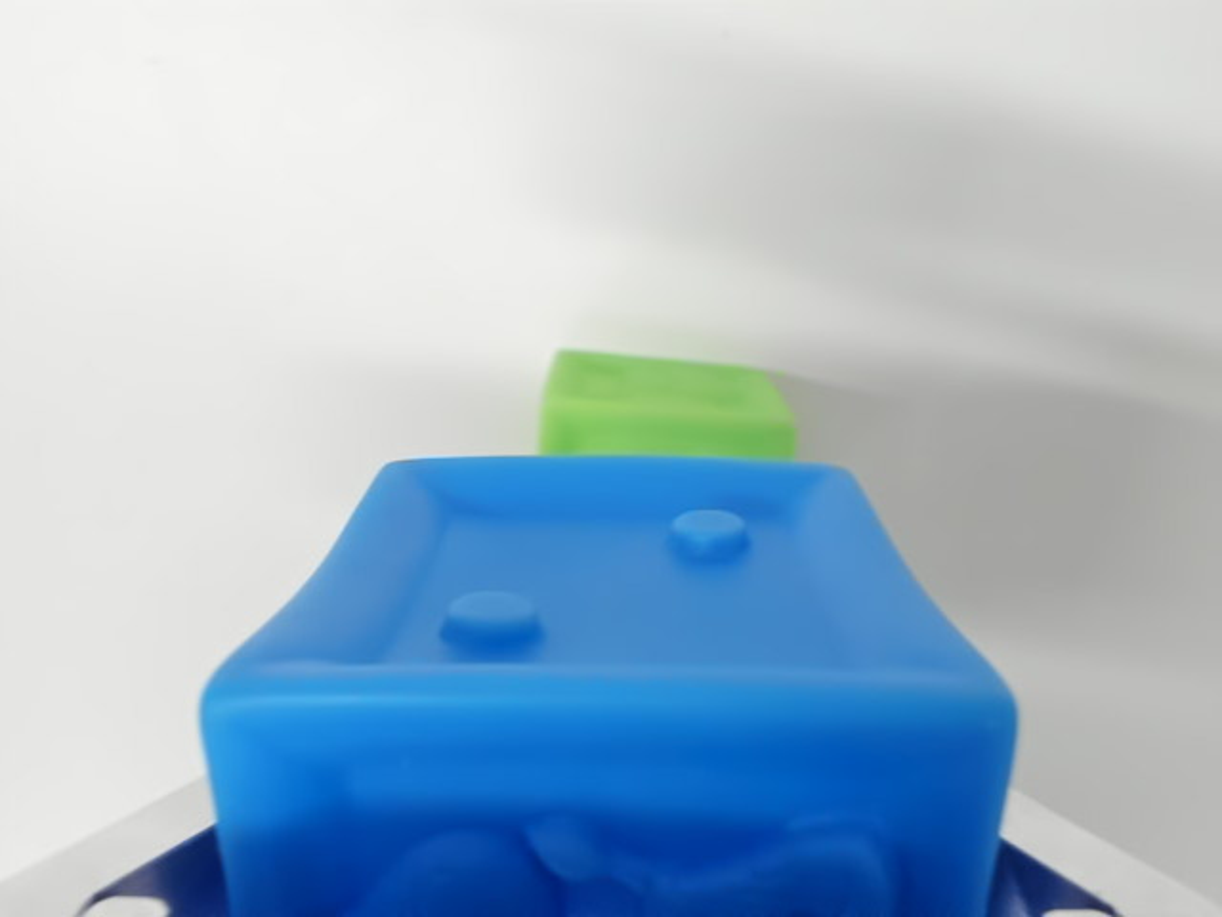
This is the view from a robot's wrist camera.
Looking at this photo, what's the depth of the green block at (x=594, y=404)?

Approximately 7.8 inches

